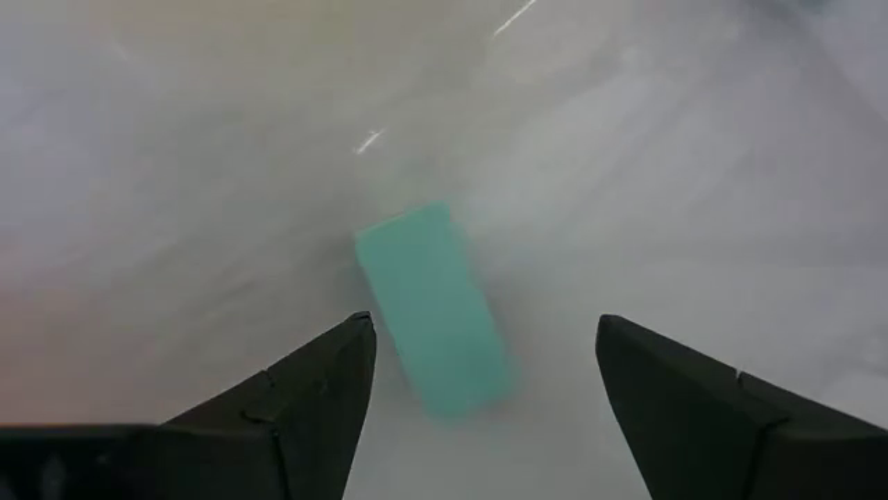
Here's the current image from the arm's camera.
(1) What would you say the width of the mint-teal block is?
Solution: 2.8cm
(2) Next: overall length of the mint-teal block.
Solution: 5.8cm
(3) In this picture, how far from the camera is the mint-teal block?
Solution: 12.6cm
